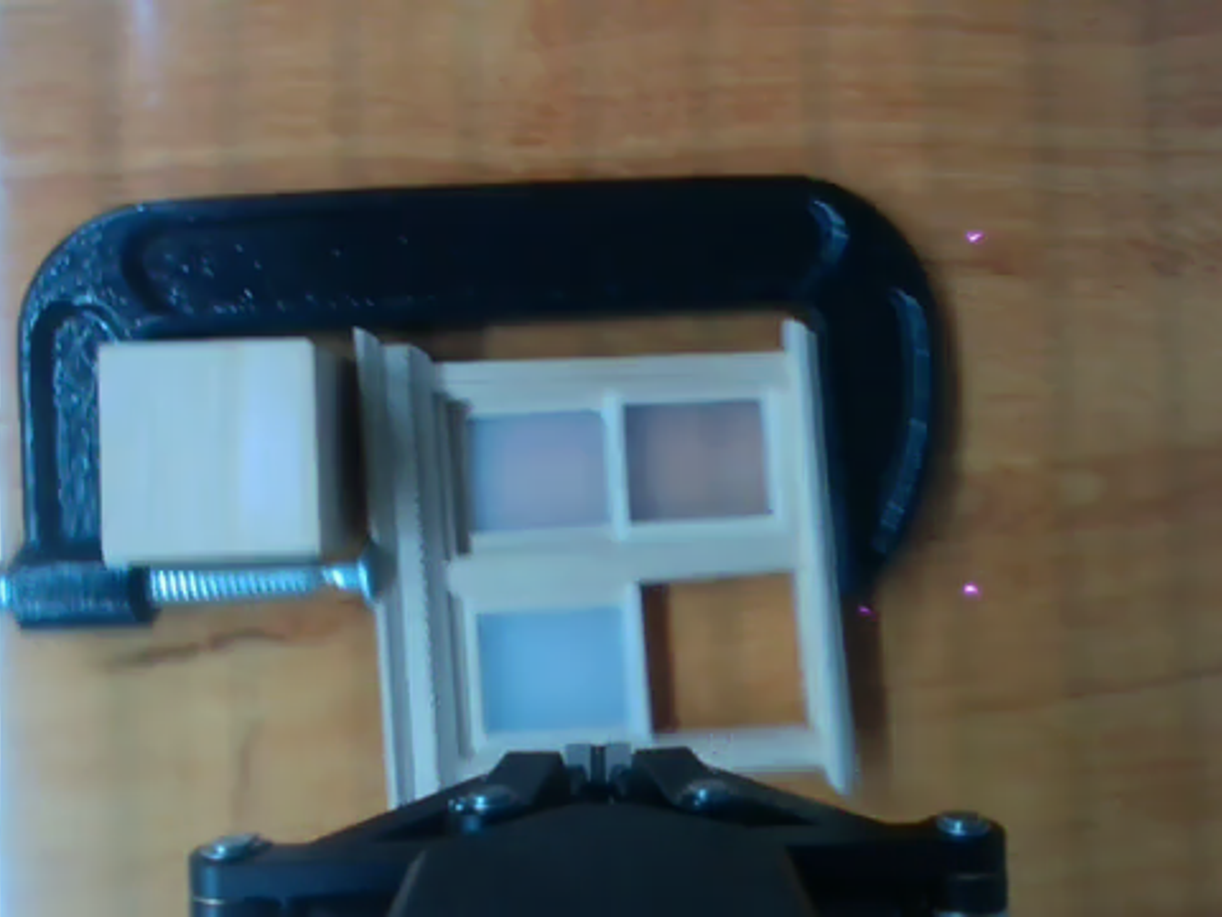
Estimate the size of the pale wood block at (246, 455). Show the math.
True size ≈ 7.4 cm
Opposite edges: (100, 455), (360, 455)
Apparent size = 360 − 100 = 260 px
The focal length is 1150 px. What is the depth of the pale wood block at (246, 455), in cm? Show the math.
Distance from the camera = focal length × true size / apparent size = 1150 × 7.4 / 260 = 32.7 cm
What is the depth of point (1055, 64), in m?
0.405
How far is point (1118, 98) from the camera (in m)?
0.406
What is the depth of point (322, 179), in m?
0.389
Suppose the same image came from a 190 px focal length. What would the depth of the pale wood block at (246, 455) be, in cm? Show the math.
Distance from the camera = focal length × true size / apparent size = 190 × 7.4 / 260 = 5.4 cm
